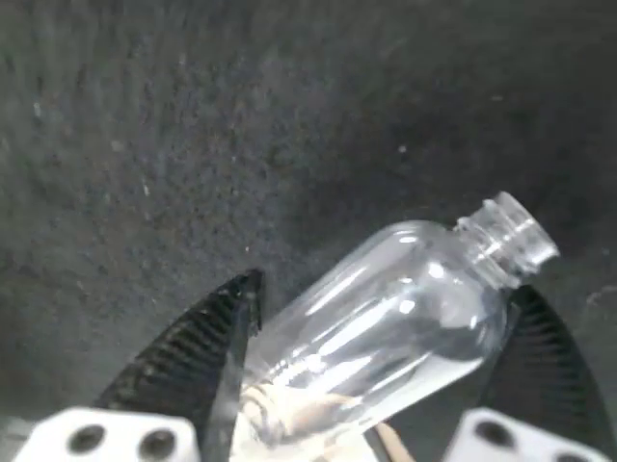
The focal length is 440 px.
How far back from the lens is pixel x=59, y=288?

Roughly 14.7 centimeters

Along the viewing direction, how far away is pixel x=247, y=120?

Roughly 10.8 centimeters

What's the depth to pixel x=175, y=38?

Roughly 9.8 centimeters

Find the distance between pixel x=40, y=31 and the camera.

Roughly 9.9 centimeters

Along the viewing direction, how far away is pixel x=314, y=38?

Roughly 9.6 centimeters

